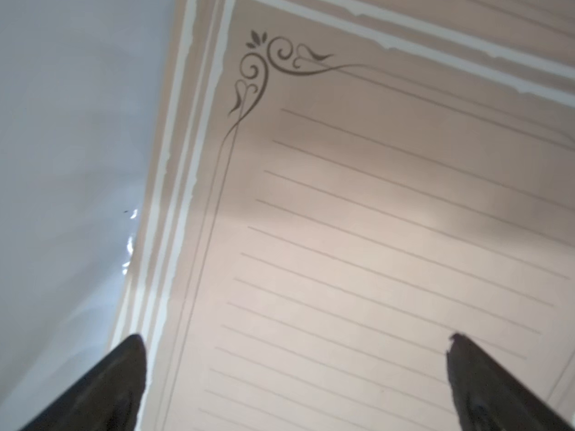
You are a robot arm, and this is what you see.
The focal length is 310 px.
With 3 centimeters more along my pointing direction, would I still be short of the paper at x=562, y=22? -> yes
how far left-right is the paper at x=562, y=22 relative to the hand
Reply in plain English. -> Laterally, the paper at x=562, y=22 lies away from the gripper tips by 0.087 meters to the right.
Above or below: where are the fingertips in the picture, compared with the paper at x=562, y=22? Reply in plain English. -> In the picture, the fingertips are below the paper at x=562, y=22.
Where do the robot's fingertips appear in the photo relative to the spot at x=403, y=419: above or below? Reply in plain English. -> The robot's fingertips appear above the spot at x=403, y=419 in the photo.
